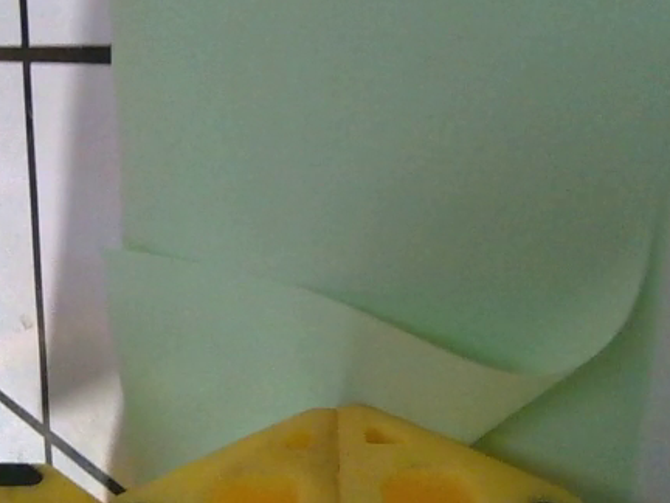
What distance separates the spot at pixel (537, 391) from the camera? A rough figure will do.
Depth: 3 in.

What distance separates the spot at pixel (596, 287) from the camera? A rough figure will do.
Depth: 3 in.

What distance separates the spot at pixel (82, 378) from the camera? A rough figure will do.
Depth: 6 in.

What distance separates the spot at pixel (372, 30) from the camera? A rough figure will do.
Depth: 3 in.

